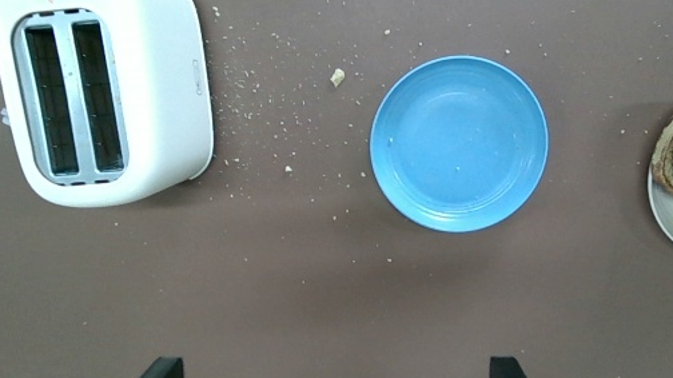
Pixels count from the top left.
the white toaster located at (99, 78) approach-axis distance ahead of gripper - 30 cm.
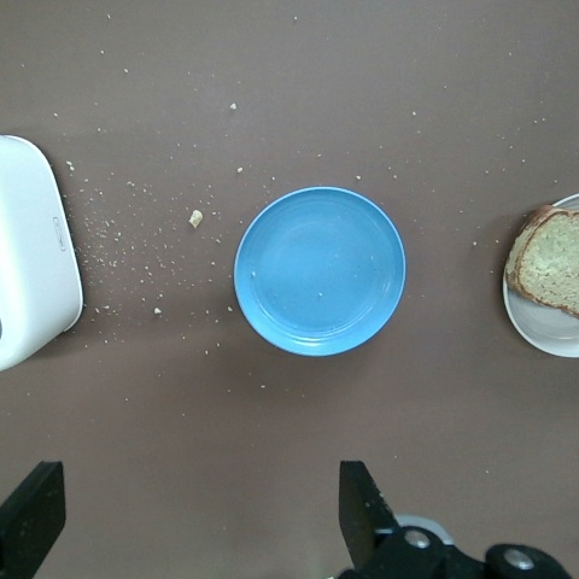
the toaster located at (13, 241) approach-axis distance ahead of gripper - 25 cm.
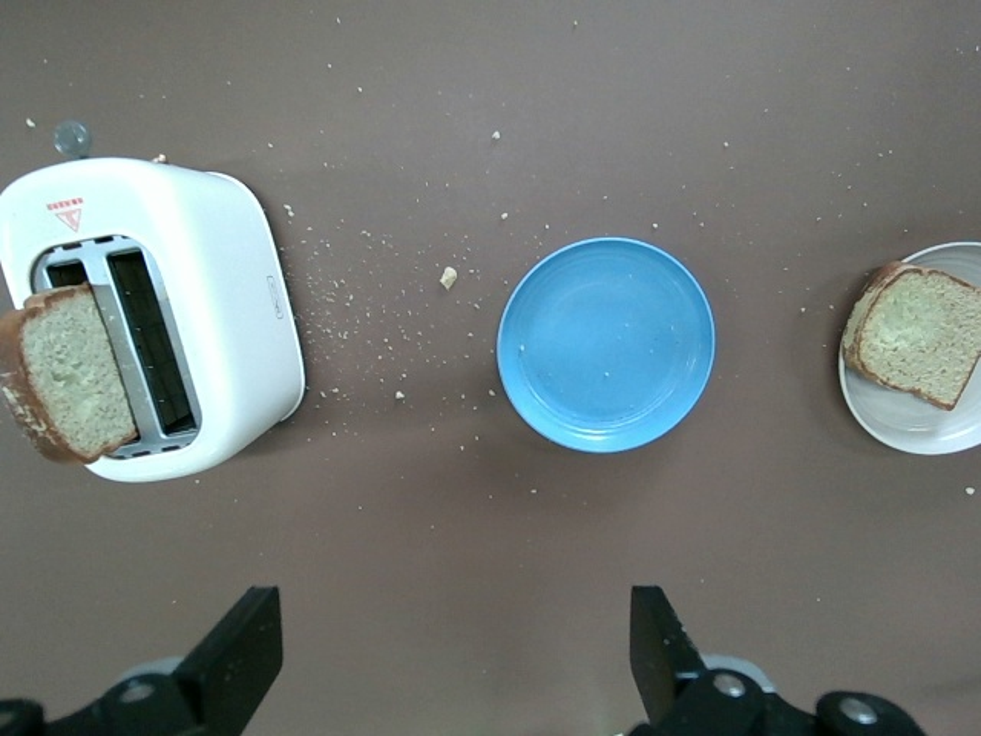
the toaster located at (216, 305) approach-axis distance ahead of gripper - 25 cm.
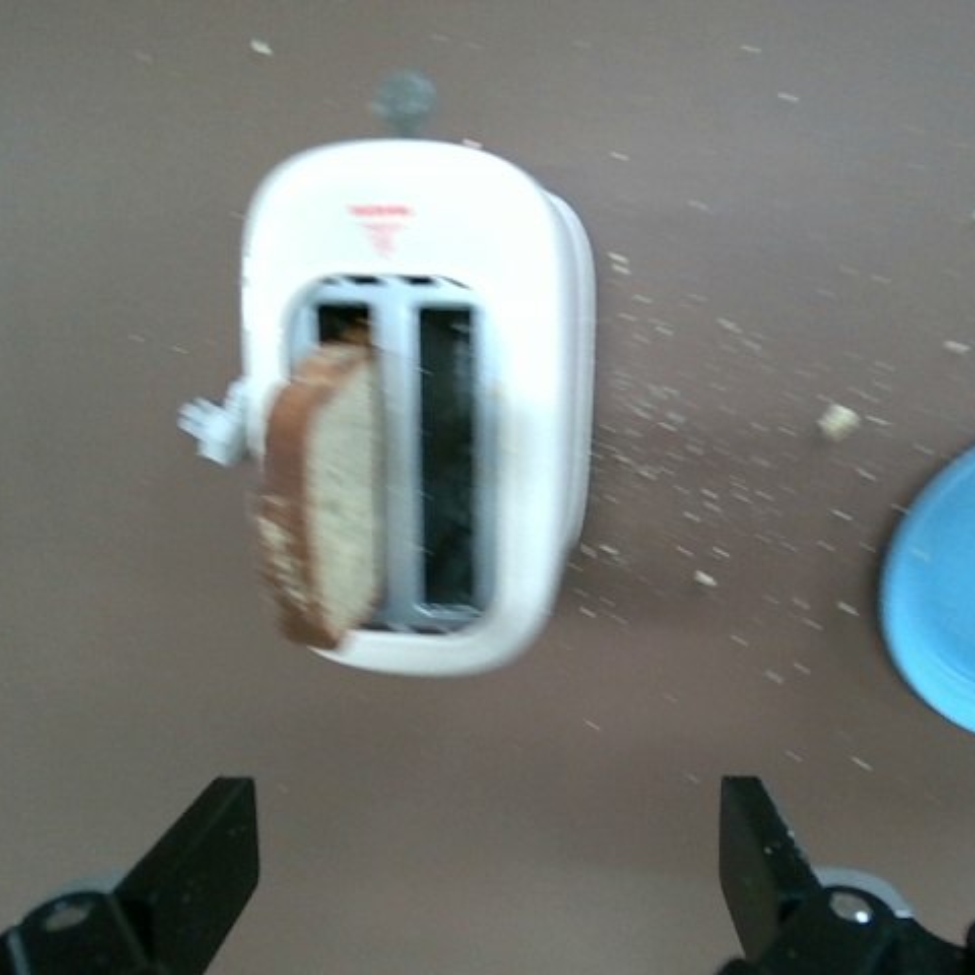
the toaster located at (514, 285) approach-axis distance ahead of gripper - 15 cm.
